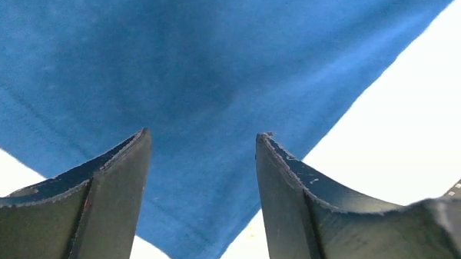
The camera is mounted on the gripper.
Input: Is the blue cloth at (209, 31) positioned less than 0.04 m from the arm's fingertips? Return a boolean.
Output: false
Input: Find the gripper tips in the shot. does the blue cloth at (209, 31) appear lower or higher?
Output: higher
